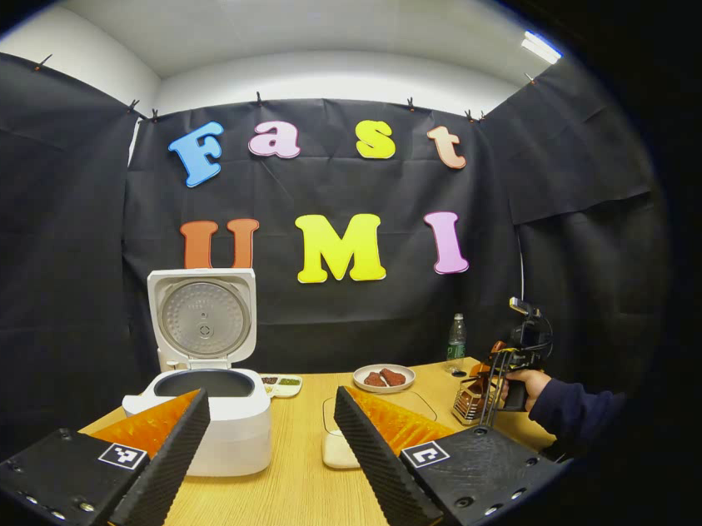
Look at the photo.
what is distance of pixel (338, 88) to the camera
Reply in plain English.

It's roughly 111.7 cm from the lens.

How far into the scene is pixel (107, 362), counting from the camera? Reply in plain English.

That's 57.7 cm.

Along the viewing direction, how far away is pixel (265, 291)? Reply in plain English.

That's 91.3 cm.

Along the viewing direction, how far away is pixel (331, 305)? Reply in plain English.

About 95.3 cm from the camera.

Please give distance of pixel (263, 394) from pixel (107, 362). Reply in plain English.

Somewhere around 75.0 cm.

Depth of pixel (363, 389) minus depth of pixel (263, 394)? Reply in plain English.

Pixel (363, 389) is farther by 29.9 cm.

